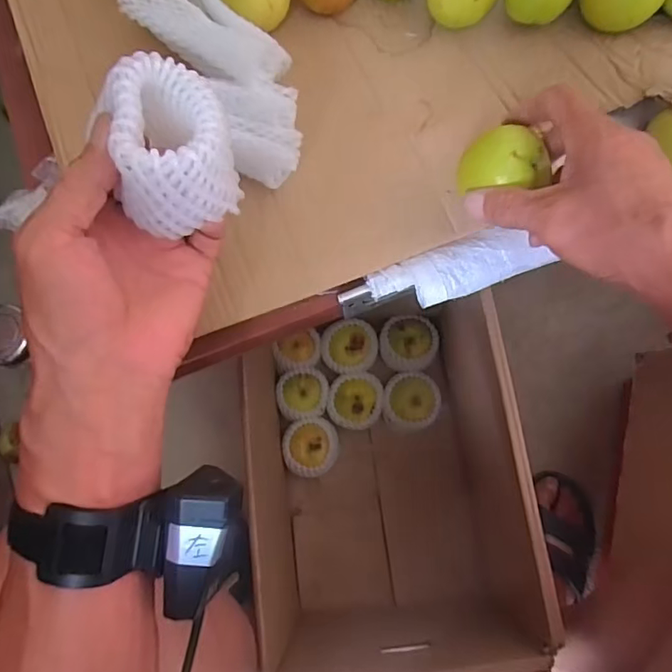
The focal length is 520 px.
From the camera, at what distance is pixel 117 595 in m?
0.26

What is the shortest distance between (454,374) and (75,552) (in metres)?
0.54

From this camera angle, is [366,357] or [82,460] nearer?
[82,460]

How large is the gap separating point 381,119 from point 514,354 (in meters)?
0.49

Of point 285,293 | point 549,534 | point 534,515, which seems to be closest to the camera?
point 285,293

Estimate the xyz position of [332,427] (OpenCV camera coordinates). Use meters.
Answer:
(-0.004, 0.125, 0.719)

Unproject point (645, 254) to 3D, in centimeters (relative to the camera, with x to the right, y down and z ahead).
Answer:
(15.0, -4.0, 24.6)

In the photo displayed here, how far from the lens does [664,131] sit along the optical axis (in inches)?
14.31

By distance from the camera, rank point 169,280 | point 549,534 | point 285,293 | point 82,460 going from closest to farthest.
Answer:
1. point 82,460
2. point 169,280
3. point 285,293
4. point 549,534

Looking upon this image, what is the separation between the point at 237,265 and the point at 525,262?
8.15 inches

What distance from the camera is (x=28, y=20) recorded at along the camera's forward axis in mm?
401

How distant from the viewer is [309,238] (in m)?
0.38

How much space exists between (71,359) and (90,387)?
0.049 ft

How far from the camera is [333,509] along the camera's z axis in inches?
28.79

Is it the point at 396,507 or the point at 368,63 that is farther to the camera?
the point at 396,507

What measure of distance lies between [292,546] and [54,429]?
1.759ft

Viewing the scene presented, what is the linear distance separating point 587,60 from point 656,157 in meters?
0.19

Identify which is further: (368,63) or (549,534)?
(549,534)

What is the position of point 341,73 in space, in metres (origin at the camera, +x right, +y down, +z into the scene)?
(0.004, -0.214, 0.414)

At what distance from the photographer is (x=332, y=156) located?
392mm

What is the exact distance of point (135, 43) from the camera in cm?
43.0

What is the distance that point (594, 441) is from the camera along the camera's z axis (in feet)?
2.53

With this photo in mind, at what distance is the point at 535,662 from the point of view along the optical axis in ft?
1.53
